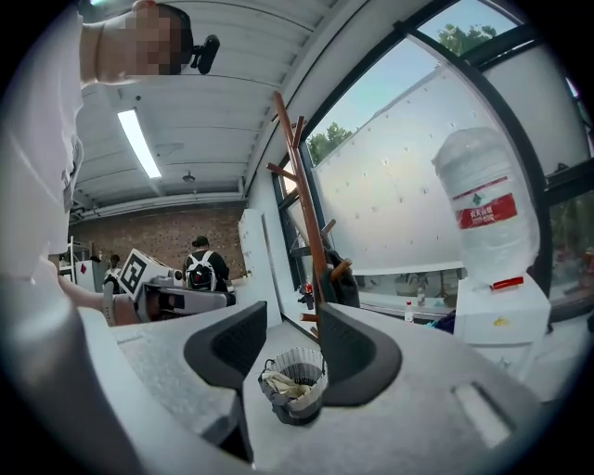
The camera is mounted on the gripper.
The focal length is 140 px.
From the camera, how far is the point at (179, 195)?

About 224.8 cm.

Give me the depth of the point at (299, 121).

About 32.3 cm.

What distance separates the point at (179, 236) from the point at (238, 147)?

About 205.2 cm.

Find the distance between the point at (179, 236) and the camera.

About 237.9 cm.

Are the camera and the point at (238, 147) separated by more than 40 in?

Yes.

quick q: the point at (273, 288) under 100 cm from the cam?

No.

